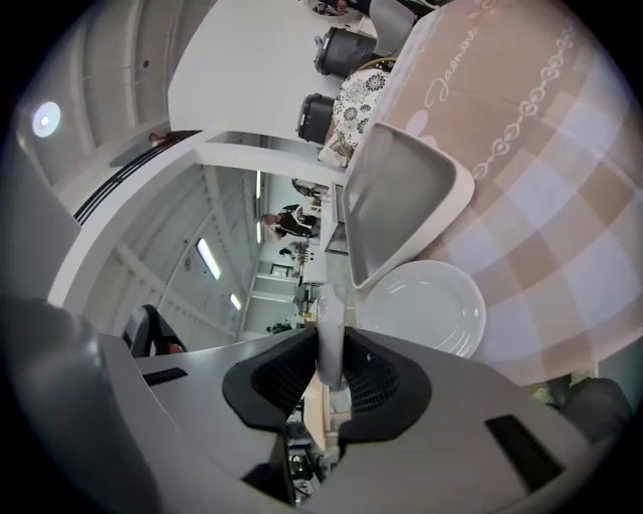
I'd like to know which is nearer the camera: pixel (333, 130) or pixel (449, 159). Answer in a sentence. Looking at pixel (333, 130) and pixel (449, 159), what sits nearer the lens is pixel (449, 159).
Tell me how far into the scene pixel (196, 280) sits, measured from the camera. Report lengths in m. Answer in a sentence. In camera coordinates, pixel (196, 280) has a depth of 2.25 m.
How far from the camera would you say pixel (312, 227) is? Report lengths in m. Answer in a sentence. Measured from the camera, pixel (312, 227) is 2.14 m away.
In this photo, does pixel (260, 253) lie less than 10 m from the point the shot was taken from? Yes.
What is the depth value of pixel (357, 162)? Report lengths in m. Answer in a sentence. Pixel (357, 162) appears at a camera distance of 0.33 m.
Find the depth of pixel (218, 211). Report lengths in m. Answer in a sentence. Pixel (218, 211) sits 2.55 m from the camera.
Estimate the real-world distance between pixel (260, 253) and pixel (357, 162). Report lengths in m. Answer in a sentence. The segment joining pixel (260, 253) and pixel (357, 162) has a length of 5.07 m.
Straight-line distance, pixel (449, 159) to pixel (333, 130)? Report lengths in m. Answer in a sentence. Pixel (449, 159) and pixel (333, 130) are 1.63 m apart.
